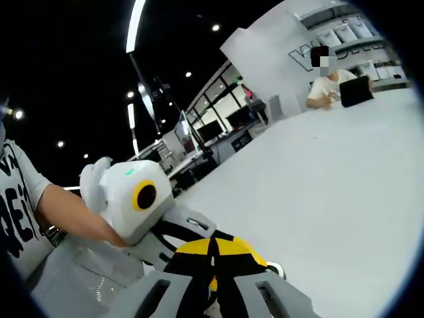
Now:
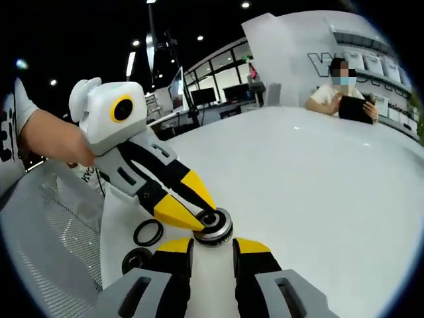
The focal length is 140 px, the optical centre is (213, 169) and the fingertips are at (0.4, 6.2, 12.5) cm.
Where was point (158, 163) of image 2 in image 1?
[196, 237]
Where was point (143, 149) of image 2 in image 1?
[178, 226]
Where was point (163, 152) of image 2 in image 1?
[200, 223]
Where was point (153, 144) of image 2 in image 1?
[187, 218]
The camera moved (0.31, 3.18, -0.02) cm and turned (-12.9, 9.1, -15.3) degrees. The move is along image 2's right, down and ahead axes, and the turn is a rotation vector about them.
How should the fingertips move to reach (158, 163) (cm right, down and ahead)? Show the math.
In image 1: (196, 237)
Lens distortion: too large to triangulate
Estimated depth ~ 14.7 cm
Right of the camera ~ -6.1 cm
Down from the camera ~ -0.6 cm
From the fingertips = (right, down, depth) - fingertips = (-6.1, -0.6, 14.7) - (0.4, 6.2, 12.5) = (-6.5, -6.8, 2.2) cm
Is that point where the fingertips would close? no
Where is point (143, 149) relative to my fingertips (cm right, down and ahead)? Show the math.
In image 1: (178, 226)
Lens distortion: too large to triangulate
Estimated depth ~ 14.2 cm
Right of the camera ~ -7.8 cm
Down from the camera ~ -2.2 cm
From the fingertips = (right, down, depth) - fingertips = (-7.8, -2.2, 14.2) - (0.4, 6.2, 12.5) = (-8.2, -8.4, 1.7) cm
Is that point where the fingertips would close? no
